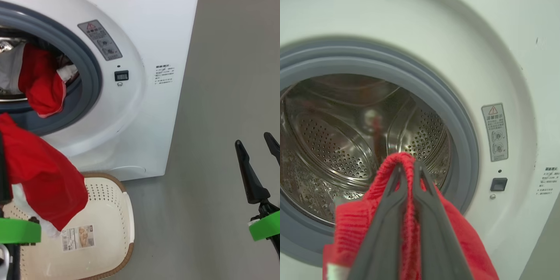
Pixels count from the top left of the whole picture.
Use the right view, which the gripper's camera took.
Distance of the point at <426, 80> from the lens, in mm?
~204 millimeters
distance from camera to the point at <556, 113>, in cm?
~23.2 centimeters
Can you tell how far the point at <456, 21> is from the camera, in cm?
~19.0 centimeters
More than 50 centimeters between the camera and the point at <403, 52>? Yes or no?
No
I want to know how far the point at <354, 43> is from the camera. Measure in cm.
~18.2 centimeters
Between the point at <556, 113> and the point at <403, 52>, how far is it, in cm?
~19.1 centimeters
